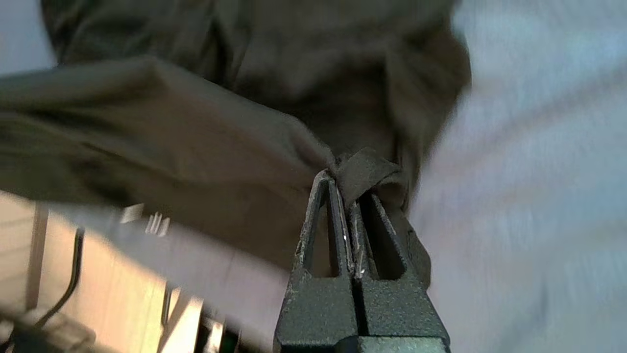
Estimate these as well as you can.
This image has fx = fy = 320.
Input: Looking at this photo, is the spot at x=149, y=48 or the spot at x=479, y=25 farther from where the picture was taken?
Output: The spot at x=149, y=48
Input: Checking: how far is the spot at x=493, y=138 from my camera right now?
Output: 9.4 in
Input: How far would I have to move to get from the spot at x=149, y=48 to the spot at x=510, y=134 in a straight line?
Output: 12.0 in
Input: Not the pixel distance, the real one: how far is the spot at x=559, y=136 from the spot at x=493, y=138?
Output: 1.7 in
